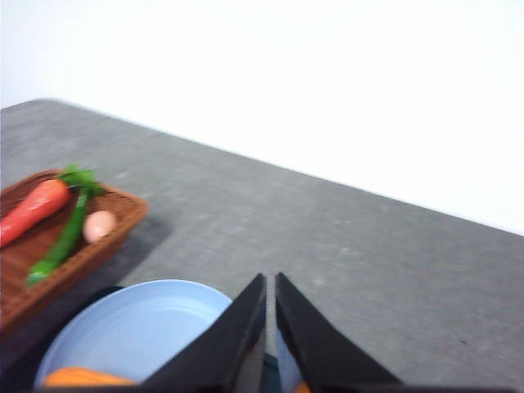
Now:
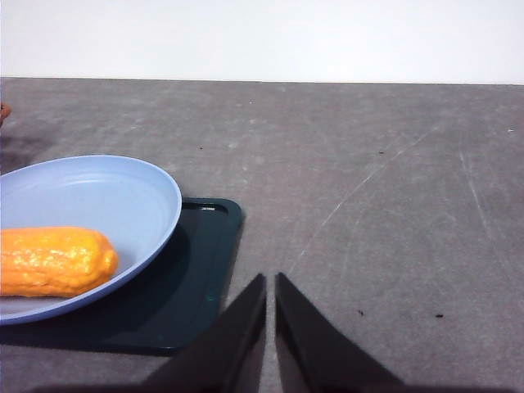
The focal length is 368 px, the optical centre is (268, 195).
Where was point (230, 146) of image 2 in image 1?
[316, 282]
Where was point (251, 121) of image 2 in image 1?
[343, 250]
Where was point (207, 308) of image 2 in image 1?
out of view
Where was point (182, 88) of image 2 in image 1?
[291, 182]
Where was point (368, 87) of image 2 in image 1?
[476, 229]
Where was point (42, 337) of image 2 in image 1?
out of view
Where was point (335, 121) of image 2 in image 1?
[426, 276]
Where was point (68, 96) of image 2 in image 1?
[195, 169]
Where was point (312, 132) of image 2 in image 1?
[399, 286]
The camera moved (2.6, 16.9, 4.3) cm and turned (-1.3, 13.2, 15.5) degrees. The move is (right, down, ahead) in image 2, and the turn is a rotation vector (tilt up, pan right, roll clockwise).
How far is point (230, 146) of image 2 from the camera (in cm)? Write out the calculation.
Same point in image 1: (316, 282)
Lens distortion: small
With the camera's turn undone = (316, 282) rotated by (1.3, -13.2, -15.5) degrees = (252, 268)
Parallax in y = 268 - 146 = 122 px
Pixels from centre = 268 - 195 = 73 px
Depth = (focal length * move down - pixels from centre * move ahead) / parallax = (368 * 16.9 - 73 * 4.3) / 122 = (6219.2 - 313.9) / 122 = 5905.3 / 122 = 48.4 cm
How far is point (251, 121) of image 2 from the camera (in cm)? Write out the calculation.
Same point in image 1: (343, 250)
Lens distortion: small
With the camera's turn undone = (343, 250) rotated by (1.3, -13.2, -15.5) degrees = (269, 230)
Parallax in y = 230 - 121 = 109 px
Pixels from centre = 230 - 195 = 35 px
Depth = (focal length * move down - pixels from centre * move ahead) / parallax = (368 * 16.9 - 35 * 4.3) / 109 = (6219.2 - 150.5) / 109 = 6068.7 / 109 = 55.7 cm
